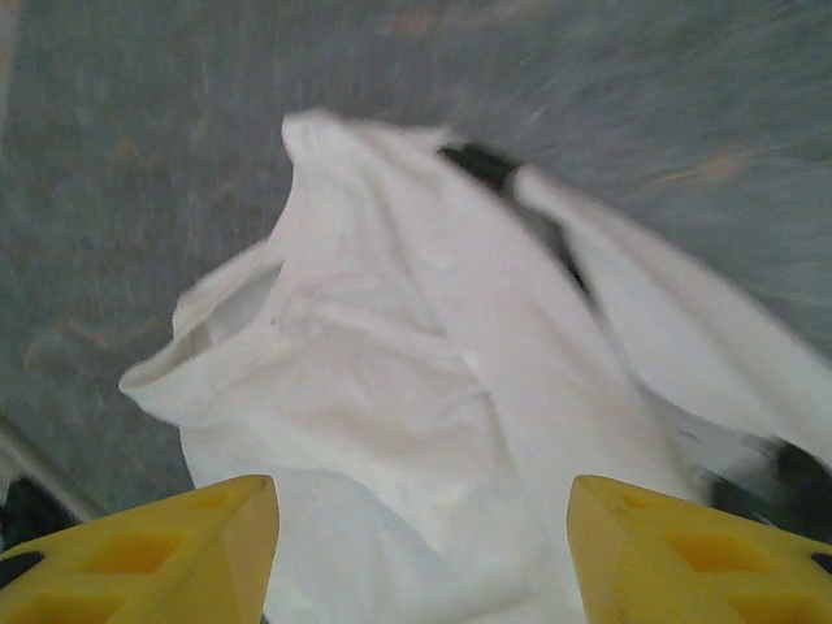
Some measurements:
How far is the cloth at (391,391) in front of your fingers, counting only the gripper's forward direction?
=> 0.139 meters
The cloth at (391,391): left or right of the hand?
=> left
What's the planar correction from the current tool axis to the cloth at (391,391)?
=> 0.015 meters left and 0.074 meters down
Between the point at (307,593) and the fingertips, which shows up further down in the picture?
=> the point at (307,593)
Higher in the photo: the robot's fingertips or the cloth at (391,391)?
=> the cloth at (391,391)
